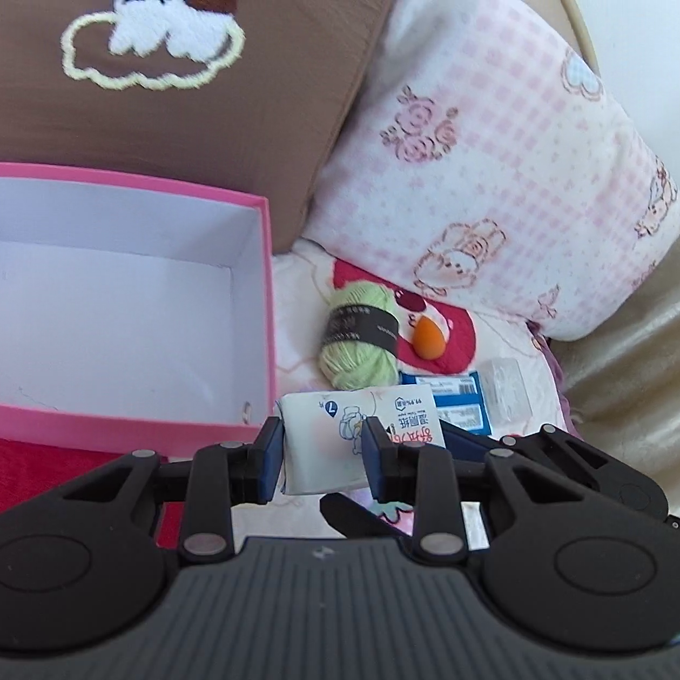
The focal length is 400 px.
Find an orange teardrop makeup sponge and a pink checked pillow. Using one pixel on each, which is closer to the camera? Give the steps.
Orange teardrop makeup sponge: pixel (429, 339), depth ≈ 47.1 cm
Pink checked pillow: pixel (506, 162), depth ≈ 38.3 cm
Compare the depths: 38.3 < 47.1
Closer: pink checked pillow
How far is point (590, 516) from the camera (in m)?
0.058
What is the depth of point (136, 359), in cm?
33.2
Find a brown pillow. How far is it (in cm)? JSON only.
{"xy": [128, 108], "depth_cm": 26.2}
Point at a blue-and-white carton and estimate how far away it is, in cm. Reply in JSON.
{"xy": [452, 397], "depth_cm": 44.7}
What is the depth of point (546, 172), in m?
0.396
